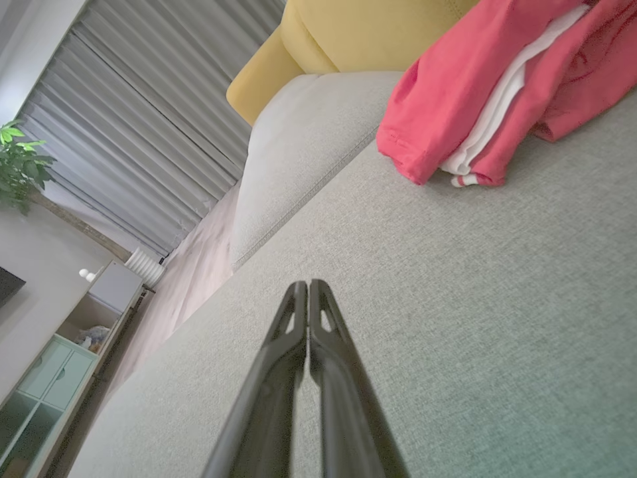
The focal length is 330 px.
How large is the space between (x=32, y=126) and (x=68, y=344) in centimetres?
255.8

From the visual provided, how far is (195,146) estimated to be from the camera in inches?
140.27

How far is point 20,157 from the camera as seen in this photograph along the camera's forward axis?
2681 millimetres

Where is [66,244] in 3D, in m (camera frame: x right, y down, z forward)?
(-2.373, 0.048, 2.959)

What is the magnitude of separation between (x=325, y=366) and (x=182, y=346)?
1.324 feet

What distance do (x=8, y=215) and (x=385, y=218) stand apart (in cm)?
368.3

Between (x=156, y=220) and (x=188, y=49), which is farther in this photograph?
(x=156, y=220)

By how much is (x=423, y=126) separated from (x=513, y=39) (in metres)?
0.072

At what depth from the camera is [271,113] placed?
5.810 feet

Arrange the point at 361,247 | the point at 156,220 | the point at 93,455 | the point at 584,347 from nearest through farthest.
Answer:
the point at 584,347 < the point at 361,247 < the point at 93,455 < the point at 156,220

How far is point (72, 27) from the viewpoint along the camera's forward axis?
2.969 metres

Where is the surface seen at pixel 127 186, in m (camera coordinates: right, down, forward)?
(-2.139, -0.586, 3.624)

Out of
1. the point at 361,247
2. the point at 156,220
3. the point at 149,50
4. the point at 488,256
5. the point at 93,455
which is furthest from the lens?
the point at 156,220

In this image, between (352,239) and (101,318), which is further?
(101,318)

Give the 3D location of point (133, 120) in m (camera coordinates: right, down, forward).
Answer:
(-1.901, -1.219, 3.367)

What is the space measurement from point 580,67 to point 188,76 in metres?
3.728

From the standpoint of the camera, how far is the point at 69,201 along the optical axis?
341.2cm

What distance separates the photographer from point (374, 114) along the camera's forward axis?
60.4 centimetres

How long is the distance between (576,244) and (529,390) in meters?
0.072

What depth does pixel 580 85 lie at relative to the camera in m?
0.192

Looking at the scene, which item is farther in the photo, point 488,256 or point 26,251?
point 26,251

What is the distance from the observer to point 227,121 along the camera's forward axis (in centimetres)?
351.1

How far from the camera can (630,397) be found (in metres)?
0.109
